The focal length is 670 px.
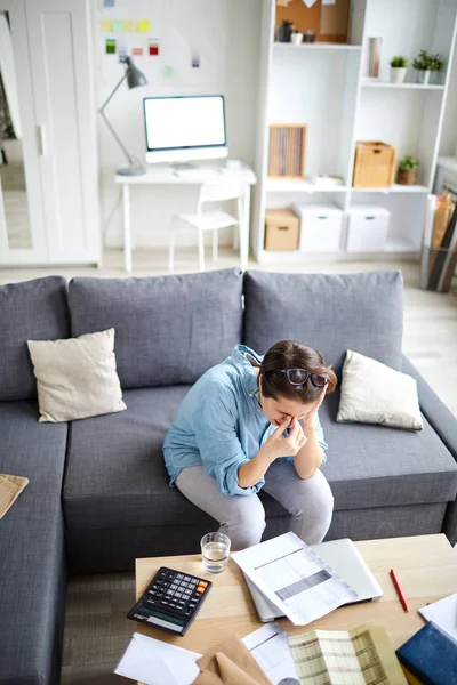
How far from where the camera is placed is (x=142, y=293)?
246 cm

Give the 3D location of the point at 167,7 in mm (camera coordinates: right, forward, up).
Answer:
(-409, 4508, 2242)

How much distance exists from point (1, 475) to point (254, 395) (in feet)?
2.60

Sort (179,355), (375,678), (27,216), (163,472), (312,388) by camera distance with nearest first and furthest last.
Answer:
(375,678)
(312,388)
(163,472)
(179,355)
(27,216)

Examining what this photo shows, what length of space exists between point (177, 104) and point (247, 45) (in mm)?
675

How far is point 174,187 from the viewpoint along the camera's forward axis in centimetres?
503

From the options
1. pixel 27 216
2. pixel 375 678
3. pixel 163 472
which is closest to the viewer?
pixel 375 678

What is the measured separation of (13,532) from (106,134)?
3581 millimetres

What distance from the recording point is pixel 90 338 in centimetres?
237

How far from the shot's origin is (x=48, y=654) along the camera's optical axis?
5.13 feet

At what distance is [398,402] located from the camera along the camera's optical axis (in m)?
2.38

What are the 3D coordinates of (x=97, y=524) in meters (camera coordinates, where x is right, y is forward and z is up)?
(-0.40, 2.04, -0.55)

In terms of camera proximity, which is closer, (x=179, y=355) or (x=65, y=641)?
(x=65, y=641)

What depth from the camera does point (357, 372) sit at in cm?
246

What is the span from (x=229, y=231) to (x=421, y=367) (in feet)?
7.06

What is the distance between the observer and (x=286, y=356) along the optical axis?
5.72ft

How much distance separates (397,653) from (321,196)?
13.5 ft

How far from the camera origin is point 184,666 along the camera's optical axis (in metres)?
1.46

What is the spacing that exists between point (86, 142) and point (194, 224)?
865mm

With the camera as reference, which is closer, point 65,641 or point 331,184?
point 65,641

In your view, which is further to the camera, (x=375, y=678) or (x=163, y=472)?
(x=163, y=472)

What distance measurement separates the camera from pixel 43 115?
4215 mm

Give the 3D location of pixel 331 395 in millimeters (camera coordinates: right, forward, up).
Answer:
(391, 2549, -201)
